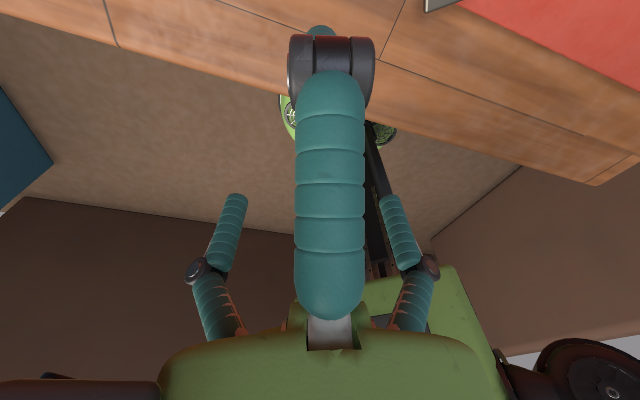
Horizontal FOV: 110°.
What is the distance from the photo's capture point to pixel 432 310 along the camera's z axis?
0.987 feet

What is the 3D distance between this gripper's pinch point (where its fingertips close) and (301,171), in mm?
90

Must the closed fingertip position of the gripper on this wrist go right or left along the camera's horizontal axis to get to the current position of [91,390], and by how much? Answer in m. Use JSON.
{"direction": "left", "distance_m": 0.031}

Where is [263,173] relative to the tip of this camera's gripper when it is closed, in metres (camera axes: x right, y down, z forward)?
(-0.369, -0.154, 1.356)

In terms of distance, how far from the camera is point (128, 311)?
132.6 centimetres

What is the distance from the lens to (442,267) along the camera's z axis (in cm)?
32.6

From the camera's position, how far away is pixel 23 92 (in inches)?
41.99

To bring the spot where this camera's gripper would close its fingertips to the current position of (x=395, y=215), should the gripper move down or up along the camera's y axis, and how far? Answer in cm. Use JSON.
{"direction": "down", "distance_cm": 3.0}

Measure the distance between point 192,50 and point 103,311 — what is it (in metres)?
1.682

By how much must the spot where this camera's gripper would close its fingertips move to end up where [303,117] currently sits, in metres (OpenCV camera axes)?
(-0.001, 0.005, -0.088)

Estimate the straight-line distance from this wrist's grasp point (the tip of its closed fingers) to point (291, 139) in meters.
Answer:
1.226

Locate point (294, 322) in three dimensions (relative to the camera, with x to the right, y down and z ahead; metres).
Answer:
(-0.005, 0.023, 0.042)

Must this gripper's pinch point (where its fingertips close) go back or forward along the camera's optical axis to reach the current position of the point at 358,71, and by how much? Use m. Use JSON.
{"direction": "back", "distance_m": 0.088}

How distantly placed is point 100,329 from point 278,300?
3.222ft

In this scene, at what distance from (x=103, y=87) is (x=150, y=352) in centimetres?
137.9

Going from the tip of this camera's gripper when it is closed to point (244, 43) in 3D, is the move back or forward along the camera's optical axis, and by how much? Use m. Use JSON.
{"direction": "forward", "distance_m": 0.164}

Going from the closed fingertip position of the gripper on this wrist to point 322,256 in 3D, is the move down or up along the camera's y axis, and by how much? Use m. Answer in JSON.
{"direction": "down", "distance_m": 0.030}

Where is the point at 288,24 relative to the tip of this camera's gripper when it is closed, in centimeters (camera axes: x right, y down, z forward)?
(-3.7, -19.7, 15.1)

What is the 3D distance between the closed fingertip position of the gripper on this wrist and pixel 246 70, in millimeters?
268

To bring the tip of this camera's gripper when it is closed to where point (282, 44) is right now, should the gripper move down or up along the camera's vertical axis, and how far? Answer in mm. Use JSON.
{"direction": "up", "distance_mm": 183}
